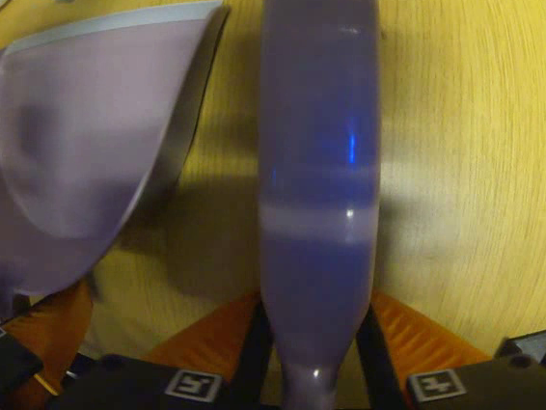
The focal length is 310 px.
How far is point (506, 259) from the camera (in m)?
0.141
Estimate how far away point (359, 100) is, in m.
0.091
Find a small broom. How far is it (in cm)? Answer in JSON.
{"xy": [318, 142], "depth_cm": 9.0}
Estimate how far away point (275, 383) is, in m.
0.159
